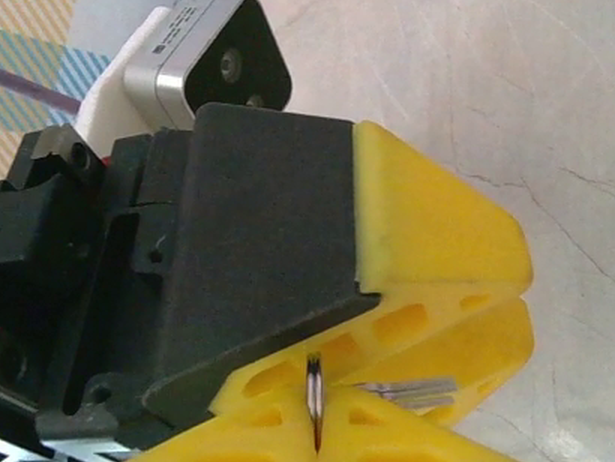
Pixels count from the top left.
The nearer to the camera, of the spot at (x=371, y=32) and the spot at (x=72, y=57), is the spot at (x=371, y=32).
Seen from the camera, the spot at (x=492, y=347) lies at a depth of 13 centimetres.
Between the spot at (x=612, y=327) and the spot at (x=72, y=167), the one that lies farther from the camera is the spot at (x=612, y=327).
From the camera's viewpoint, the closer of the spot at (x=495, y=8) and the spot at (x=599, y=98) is the spot at (x=599, y=98).
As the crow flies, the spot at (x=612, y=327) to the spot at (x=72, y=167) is 18 centimetres.
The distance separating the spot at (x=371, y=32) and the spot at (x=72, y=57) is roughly 33 centimetres.
